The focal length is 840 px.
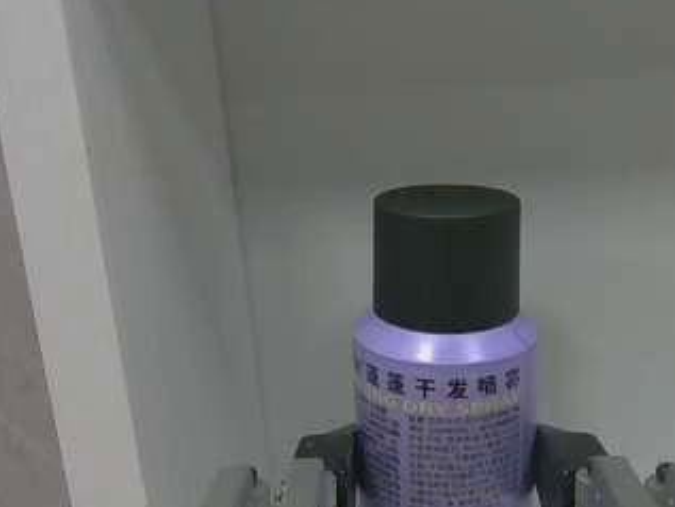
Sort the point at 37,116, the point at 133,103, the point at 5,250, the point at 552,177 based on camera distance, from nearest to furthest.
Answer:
the point at 37,116
the point at 133,103
the point at 552,177
the point at 5,250

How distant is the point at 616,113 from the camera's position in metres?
0.226

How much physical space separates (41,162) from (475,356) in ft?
0.335

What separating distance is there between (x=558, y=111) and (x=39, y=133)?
13.7 centimetres

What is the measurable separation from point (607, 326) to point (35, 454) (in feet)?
0.651

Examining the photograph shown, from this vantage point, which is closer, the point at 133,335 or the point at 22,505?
the point at 133,335

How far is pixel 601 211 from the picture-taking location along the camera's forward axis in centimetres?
23.4

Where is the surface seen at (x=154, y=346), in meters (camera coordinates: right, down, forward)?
(-0.039, 0.020, 0.184)

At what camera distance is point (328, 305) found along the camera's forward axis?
0.834ft

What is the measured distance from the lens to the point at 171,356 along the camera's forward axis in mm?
193

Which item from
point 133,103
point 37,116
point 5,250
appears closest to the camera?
point 37,116

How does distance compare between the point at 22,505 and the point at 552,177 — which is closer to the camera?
the point at 552,177

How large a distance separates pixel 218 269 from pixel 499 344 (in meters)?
0.079

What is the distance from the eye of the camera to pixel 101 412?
0.171m

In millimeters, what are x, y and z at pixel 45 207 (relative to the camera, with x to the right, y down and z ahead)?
(-55, -9, 163)

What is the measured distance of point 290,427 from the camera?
265 millimetres

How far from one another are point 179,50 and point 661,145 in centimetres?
13.1

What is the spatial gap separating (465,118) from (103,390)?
12.3 cm

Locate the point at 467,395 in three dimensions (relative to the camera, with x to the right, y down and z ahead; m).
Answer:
(0.031, 0.033, 0.195)

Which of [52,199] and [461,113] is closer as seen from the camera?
[52,199]

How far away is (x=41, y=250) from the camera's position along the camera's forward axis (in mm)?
164

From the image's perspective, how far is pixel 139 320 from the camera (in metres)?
0.178

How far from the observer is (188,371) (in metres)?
0.203
